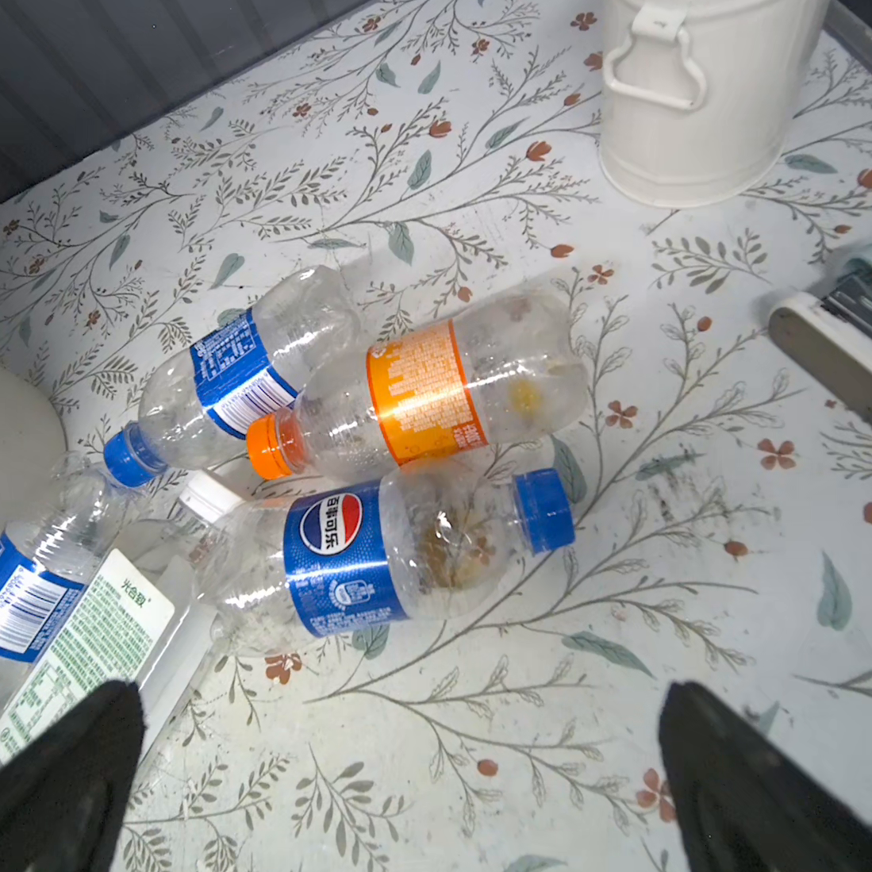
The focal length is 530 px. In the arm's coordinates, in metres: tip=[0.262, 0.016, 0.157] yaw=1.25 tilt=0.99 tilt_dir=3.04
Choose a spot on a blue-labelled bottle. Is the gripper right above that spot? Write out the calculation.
Blue-labelled bottle: at (242, 373)
Where the gripper would land: (511, 708)
Error right in the image ≈ -0.110 m
Error up in the image ≈ 0.137 m
Image right, in the arm's axes = (cos(yaw), sin(yaw)) = (cos(1.25), sin(1.25)) = (0.315, 0.949)
Image up, in the arm's axes = (-sin(yaw), cos(yaw)) = (-0.949, 0.315)
Move = error right × image right + error up × image up = -0.110 × (0.315, 0.949) + 0.137 × (-0.949, 0.315) = (-0.165, -0.061) m
Goal = tip + move = (0.262, 0.016) + (-0.165, -0.061) = (0.097, -0.045) m
Distance to move = √((-0.165)² + (-0.061)²) = 0.176 m
Lined up (within 0.02 m)? 0.176 ≥ 0.02, so no
